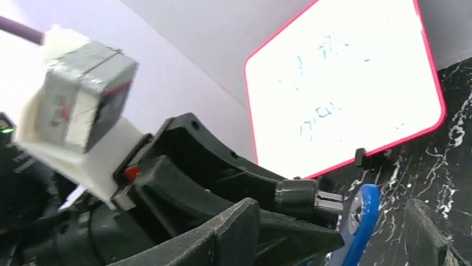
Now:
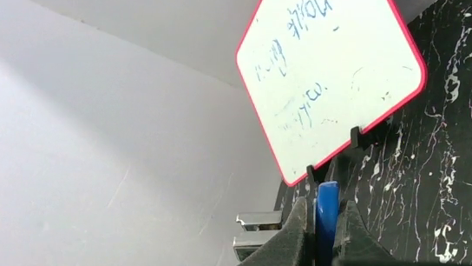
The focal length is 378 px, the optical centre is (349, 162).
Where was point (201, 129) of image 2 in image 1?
hidden
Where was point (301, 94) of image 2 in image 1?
[310, 109]
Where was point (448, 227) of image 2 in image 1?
hidden
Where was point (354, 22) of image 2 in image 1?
[387, 58]
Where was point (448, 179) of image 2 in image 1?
[444, 207]
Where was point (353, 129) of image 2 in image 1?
[359, 150]
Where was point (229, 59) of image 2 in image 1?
[234, 62]
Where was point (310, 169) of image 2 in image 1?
[297, 180]
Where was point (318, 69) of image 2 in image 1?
[337, 90]
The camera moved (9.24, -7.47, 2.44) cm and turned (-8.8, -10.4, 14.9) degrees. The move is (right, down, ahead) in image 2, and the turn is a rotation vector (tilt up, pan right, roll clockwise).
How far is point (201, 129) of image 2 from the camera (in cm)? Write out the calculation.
Match in image 1: hidden, so can't triangulate
Depth ≈ 88.5 cm
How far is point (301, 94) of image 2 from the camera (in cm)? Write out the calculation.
Match in image 1: (310, 109)
Lens distortion: small
With the camera's turn undone = (310, 109) rotated by (8.8, 10.4, -14.9) degrees = (358, 52)
Shift in x = 358 - 301 = 57 px
Pixels from centre = 358 - 349 = 9 px
Depth = (focal length × move right - pixels from centre × move ahead) / shift = (378 × 9.24 - 9 × 2.44) / 57 = (3492.72 - 21.96) / 57 = 3470.76 / 57 = 60.9 cm
